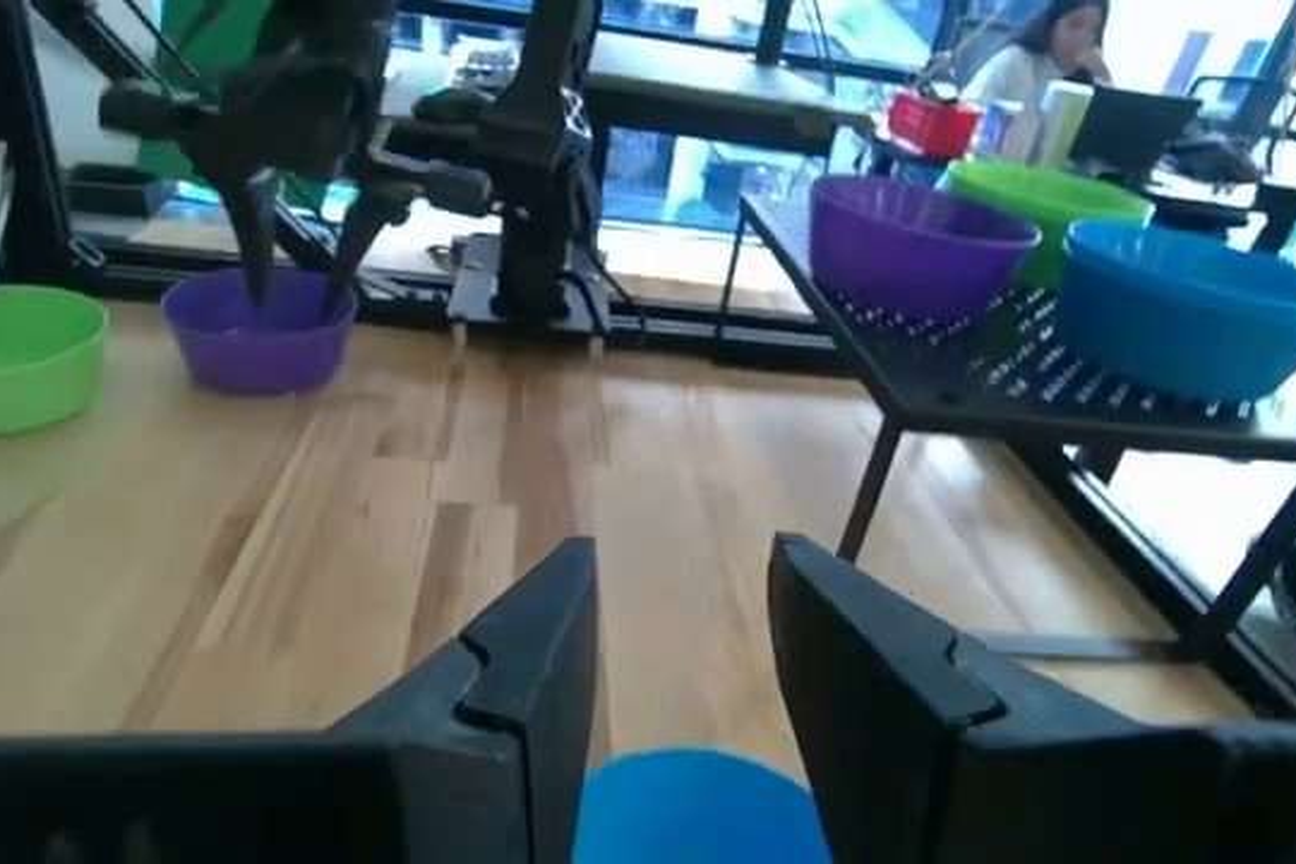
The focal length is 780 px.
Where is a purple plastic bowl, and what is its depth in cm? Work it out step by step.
Pixel: (920, 253)
Endpoints: (813, 223), (1012, 278)
Apparent span = sqrt((1012 - 813)**2 + (278 - 223)**2) = 206 px
True span ~ 10.0 cm
Distance = focal length * true span / apparent span = 780 * 10.0 / 206 = 37.9 cm
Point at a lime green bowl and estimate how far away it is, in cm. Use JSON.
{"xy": [8, 327], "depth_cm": 47.8}
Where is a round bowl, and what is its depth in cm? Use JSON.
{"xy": [680, 805], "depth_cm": 26.3}
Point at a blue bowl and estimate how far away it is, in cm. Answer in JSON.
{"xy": [1196, 315], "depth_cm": 32.4}
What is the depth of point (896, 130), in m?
2.239
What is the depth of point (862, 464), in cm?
53.3
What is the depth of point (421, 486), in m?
0.444
